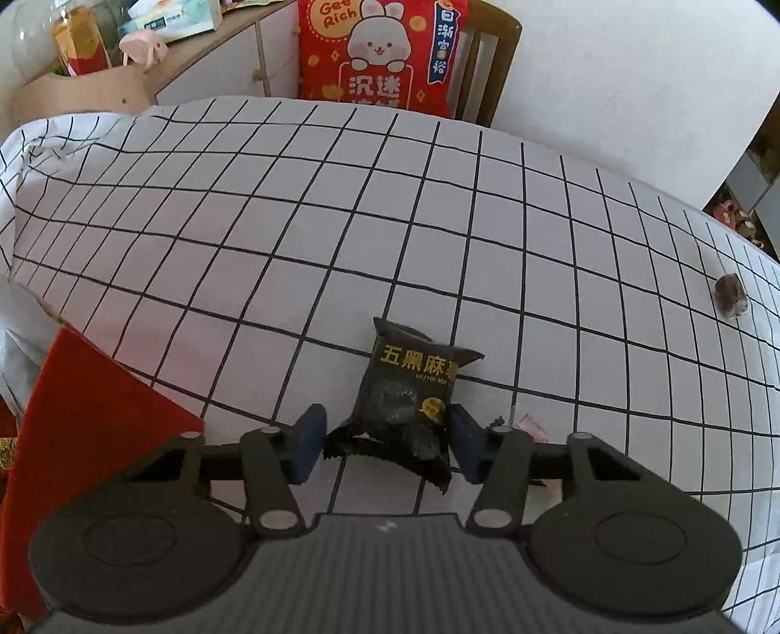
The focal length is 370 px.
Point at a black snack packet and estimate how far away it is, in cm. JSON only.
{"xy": [410, 400], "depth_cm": 14.8}
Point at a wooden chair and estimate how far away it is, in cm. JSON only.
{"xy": [505, 50], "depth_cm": 58.3}
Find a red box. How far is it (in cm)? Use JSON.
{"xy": [93, 420], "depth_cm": 8.4}
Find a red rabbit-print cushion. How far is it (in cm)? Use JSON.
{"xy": [380, 54], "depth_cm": 59.2}
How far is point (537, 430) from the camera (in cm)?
16.9
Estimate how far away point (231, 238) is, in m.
0.22
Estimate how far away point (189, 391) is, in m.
0.17
